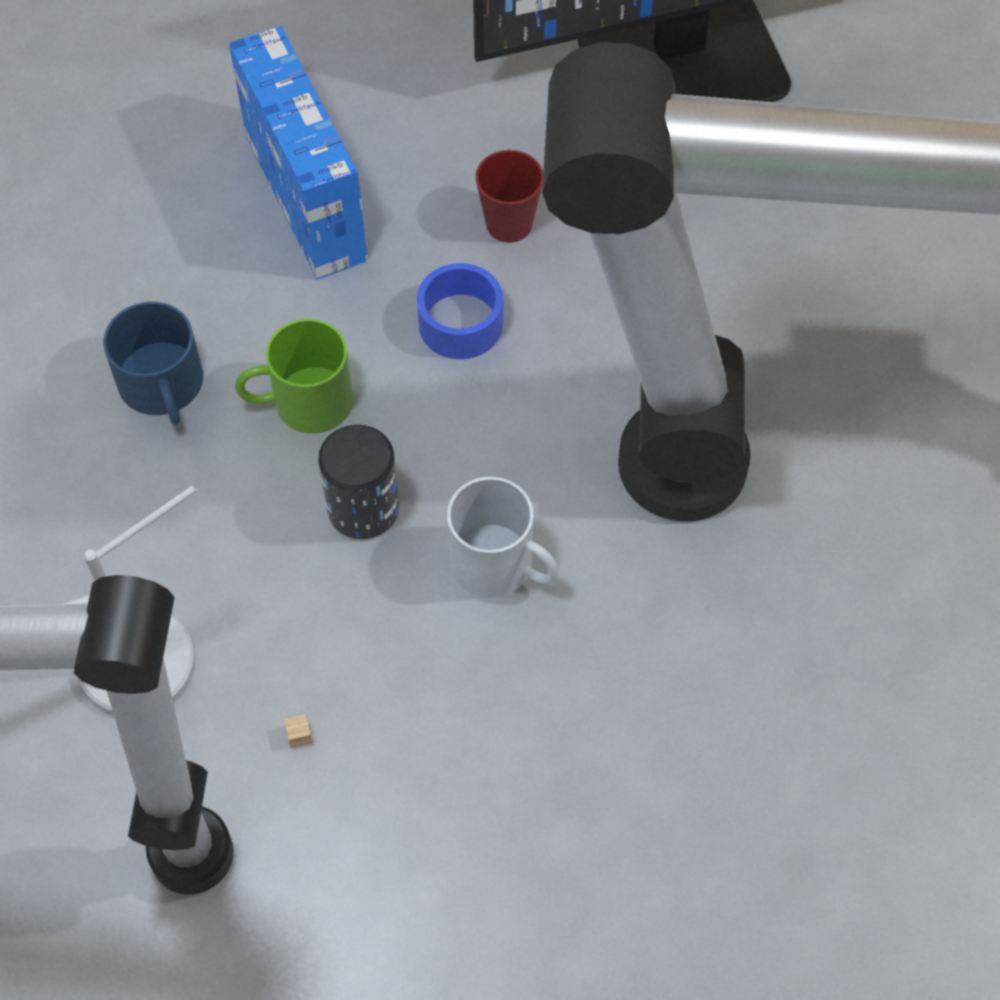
The breadth of the mug at pixel 305,363 is about 0.1 m.
The cup at pixel 509,193 has a depth from the camera of 2.1 m.
